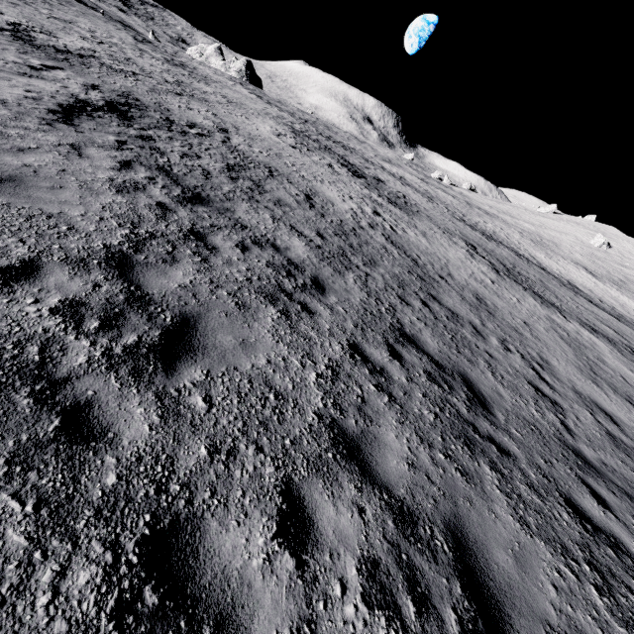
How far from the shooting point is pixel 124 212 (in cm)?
606

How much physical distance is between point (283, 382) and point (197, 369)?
1097mm

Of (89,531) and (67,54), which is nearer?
(89,531)

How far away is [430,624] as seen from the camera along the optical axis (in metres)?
2.59

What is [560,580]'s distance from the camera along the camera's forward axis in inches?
141

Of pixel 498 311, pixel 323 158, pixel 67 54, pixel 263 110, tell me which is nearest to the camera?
pixel 498 311

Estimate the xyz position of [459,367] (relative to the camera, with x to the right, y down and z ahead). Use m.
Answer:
(3.30, 1.16, 7.36)

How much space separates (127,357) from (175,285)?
1726 mm

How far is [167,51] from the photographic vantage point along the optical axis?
49562mm

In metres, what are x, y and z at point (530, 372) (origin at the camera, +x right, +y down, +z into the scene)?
(6.14, 1.61, 9.12)

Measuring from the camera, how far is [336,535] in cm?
284

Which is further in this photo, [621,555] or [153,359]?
[621,555]

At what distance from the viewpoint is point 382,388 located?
511 cm

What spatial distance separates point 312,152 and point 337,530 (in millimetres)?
30063

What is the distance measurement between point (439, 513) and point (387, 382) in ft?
6.85

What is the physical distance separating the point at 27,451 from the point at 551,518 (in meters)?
6.04

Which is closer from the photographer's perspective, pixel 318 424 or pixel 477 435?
pixel 318 424

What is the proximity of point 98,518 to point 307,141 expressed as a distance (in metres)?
37.1

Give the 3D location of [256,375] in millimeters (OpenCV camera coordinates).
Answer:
(-778, 752, 4047)

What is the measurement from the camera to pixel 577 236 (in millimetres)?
66500

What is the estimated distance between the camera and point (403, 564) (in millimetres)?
2902

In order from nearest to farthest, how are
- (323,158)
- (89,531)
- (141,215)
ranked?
(89,531), (141,215), (323,158)

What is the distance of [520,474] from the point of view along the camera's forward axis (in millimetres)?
4945
